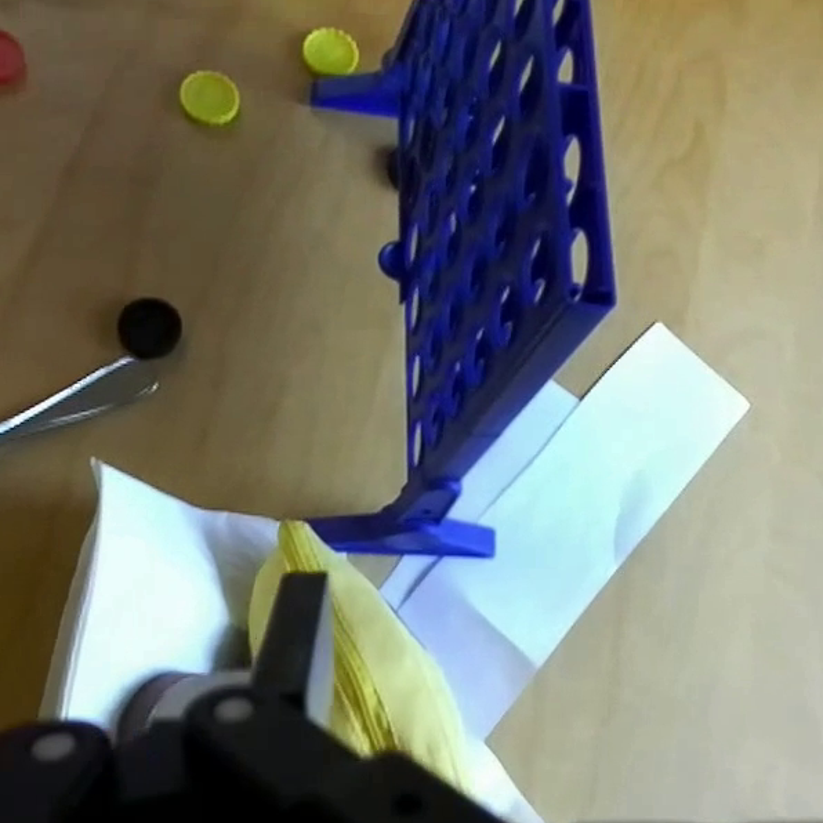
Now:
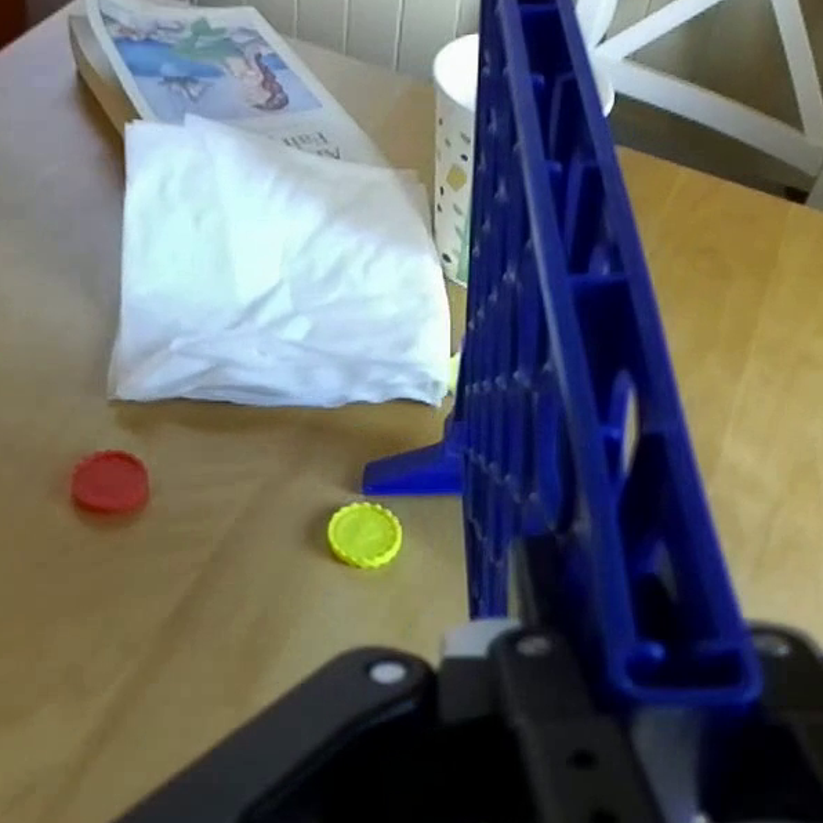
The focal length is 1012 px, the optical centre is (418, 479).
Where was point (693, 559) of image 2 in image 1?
moved
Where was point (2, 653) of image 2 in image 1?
out of view
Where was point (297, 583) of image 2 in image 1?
[161, 139]
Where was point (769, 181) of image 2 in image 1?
out of view
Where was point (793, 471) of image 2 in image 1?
hidden
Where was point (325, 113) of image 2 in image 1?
out of view
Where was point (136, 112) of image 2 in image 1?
out of view
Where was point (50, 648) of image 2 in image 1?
out of view
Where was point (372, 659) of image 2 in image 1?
on the gripper
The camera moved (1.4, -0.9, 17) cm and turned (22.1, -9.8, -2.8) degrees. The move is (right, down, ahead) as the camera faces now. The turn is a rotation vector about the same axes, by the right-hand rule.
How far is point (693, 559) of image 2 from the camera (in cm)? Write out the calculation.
In image 1: it moved, so can't triangulate
Depth by eye ~ 12.4 cm
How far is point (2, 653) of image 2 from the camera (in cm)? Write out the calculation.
In image 1: out of view, so can't triangulate
Depth by eye ~ 39.1 cm
